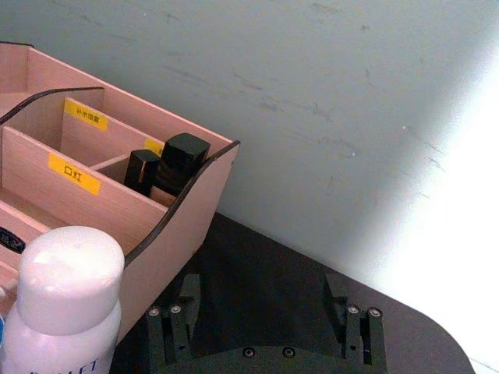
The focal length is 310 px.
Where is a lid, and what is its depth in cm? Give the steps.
Location: (72, 265)
Endpoints: (65, 334), (75, 226)
Span in the image = √((75 − 65)² + (334 − 226)²) = 108 px
Physical span ≈ 4.0 cm
Depth = focal length × physical span ÷ span in the image = 310 × 4.0 ÷ 108 = 11.5 cm
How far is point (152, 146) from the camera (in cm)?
28.1
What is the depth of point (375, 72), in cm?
34.2
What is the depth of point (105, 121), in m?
0.287
